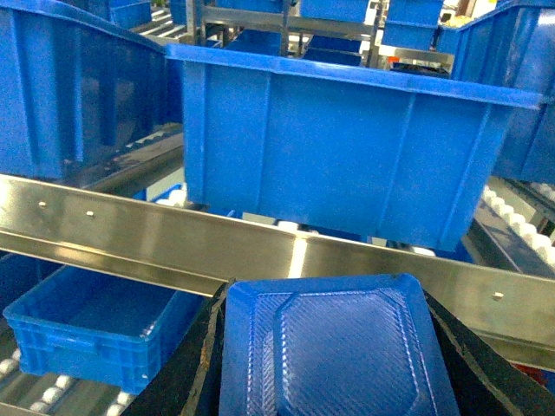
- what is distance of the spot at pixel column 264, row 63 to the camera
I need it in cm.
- 31.6 cm from the camera.
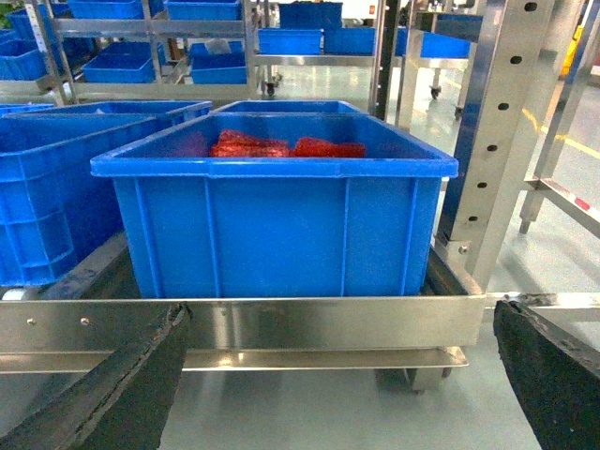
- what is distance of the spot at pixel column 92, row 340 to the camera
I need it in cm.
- 41.4 cm from the camera.
